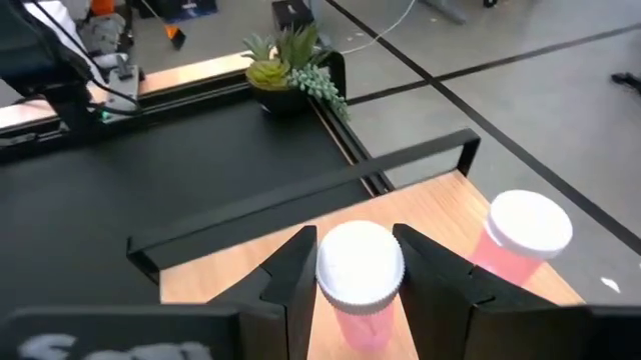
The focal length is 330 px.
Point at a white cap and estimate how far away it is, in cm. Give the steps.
Location: (359, 263)
Opposite edges: (360, 221), (360, 314)
Span in the image = 314 - 221 = 93 px
Physical span ~ 3.0 cm
Depth = focal length * physical span / span in the image = 330 * 3.0 / 93 = 10.6 cm
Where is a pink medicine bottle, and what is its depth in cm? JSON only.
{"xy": [526, 235], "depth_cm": 11.3}
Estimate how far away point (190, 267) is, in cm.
18.1
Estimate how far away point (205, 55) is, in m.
2.585
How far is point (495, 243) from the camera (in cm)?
12.0
